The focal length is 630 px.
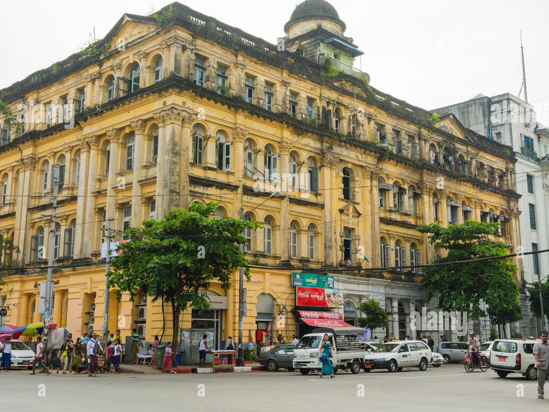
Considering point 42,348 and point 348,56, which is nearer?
point 42,348

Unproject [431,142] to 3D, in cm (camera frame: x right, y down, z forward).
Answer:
(1290, -518, 5116)

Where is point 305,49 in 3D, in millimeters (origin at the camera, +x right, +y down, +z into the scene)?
(2285, -11614, 46365)

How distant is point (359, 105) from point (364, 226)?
8.80m

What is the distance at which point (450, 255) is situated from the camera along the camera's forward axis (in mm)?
43536

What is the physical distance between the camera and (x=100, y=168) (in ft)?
123

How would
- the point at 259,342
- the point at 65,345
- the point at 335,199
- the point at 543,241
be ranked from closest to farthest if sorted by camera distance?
the point at 65,345 → the point at 259,342 → the point at 335,199 → the point at 543,241

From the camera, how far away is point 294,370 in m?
31.2

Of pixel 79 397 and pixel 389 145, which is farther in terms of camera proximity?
pixel 389 145

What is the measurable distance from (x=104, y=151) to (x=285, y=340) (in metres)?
15.6

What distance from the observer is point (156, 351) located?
28.7 m

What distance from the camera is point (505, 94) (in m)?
61.7

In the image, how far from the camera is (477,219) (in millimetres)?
53798

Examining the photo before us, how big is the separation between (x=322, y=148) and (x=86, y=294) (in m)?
17.3

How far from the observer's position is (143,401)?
46.3 feet

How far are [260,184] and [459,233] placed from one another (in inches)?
600

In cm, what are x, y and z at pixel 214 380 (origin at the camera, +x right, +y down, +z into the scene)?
(-215, 627, 2244)

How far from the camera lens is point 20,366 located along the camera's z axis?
31.1 m

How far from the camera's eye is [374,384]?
21.6 meters

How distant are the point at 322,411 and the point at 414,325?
34.5 meters

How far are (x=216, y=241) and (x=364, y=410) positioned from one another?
50.9ft

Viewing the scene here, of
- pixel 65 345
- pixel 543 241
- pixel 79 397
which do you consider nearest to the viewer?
pixel 79 397
